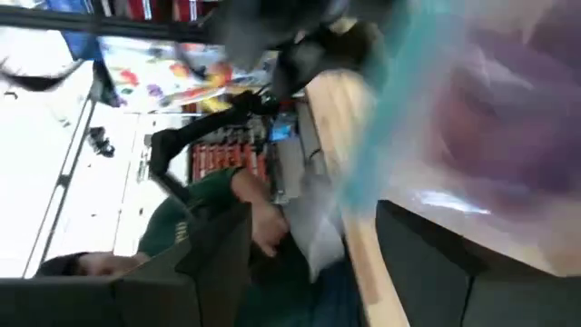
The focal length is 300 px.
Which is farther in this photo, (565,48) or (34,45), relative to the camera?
(34,45)

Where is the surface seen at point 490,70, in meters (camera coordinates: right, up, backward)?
(0.136, 0.063, -0.197)

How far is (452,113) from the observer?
22.9 centimetres

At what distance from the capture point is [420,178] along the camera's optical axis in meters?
0.27

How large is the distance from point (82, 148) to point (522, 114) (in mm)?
4432

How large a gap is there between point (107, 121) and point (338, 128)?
439.6cm

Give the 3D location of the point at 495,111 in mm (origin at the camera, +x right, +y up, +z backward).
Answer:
(138, 35, -195)

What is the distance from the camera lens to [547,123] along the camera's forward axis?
16.7 cm

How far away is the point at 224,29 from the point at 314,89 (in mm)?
411

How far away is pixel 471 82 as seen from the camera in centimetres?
21.1

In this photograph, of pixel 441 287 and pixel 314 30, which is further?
pixel 314 30

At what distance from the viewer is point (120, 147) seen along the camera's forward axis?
4.00 metres

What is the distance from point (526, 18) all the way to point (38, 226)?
406.4 cm

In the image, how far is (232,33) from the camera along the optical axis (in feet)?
0.72

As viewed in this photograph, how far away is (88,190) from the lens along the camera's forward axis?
358.0cm

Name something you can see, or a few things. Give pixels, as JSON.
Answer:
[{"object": "green sleeve", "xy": [215, 188]}]

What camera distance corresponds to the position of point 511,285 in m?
0.05

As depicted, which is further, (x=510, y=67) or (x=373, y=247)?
(x=373, y=247)
